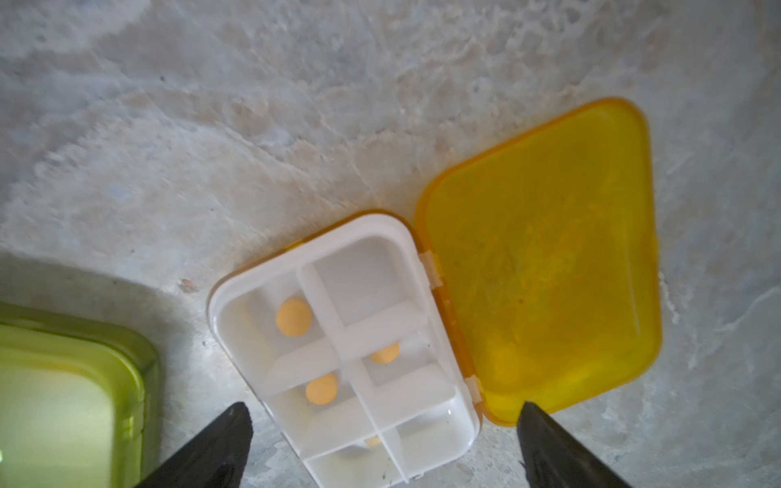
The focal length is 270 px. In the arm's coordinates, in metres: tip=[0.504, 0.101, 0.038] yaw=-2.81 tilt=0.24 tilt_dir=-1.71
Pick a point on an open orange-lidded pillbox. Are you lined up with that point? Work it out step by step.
Open orange-lidded pillbox: at (337, 351)
Where the gripper would land: (375, 379)
Error right in the picture ≈ -0.016 m
Error up in the picture ≈ 0.013 m
Picture right, in the arm's axes = (cos(yaw), sin(yaw)) = (cos(-2.81), sin(-2.81)) = (-0.946, -0.326)
Picture up, in the arm's axes = (-sin(yaw), cos(yaw)) = (0.326, -0.946)
Move = error right * picture right + error up * picture up = -0.016 * (-0.946, -0.326) + 0.013 * (0.326, -0.946) = (0.019, -0.007) m
Goal = tip + move = (0.504, 0.101) + (0.019, -0.007) = (0.523, 0.094) m
Distance to move = sqrt(0.019^2 + (-0.007)^2) = 0.02025 m
Lined up (within 0.02 m)? 0.02025 >= 0.02, so no
